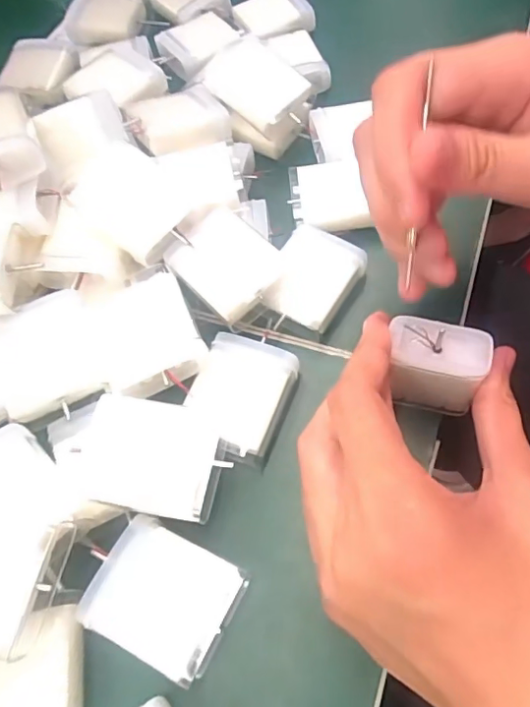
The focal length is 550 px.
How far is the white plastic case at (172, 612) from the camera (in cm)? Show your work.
Opposite edges: (102, 565), (222, 634)
True size ≈ 5.3 cm
Size in pixels = √((222 − 102)² + (634 − 565)²) = 138 px
Distance from the camera = focal length × true size / size in pixels = 550 × 5.3 / 138 = 21.1 cm
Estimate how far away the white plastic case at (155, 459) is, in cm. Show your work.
Opposite edges: (84, 435), (232, 465)
True size ≈ 5.9 cm
Size in pixels = √((232 − 84)² + (465 − 435)²) = 151 px
Distance from the camera = focal length × true size / size in pixels = 550 × 5.9 / 151 = 21.5 cm
